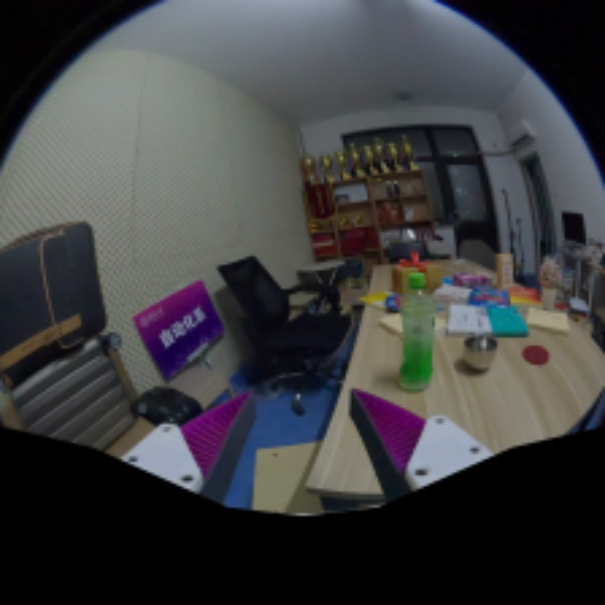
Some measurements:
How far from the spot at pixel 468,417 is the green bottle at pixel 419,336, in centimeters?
Approx. 16.6 cm

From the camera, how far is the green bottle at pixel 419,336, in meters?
Approx. 0.346 m

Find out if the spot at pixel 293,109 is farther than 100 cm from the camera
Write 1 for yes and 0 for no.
1

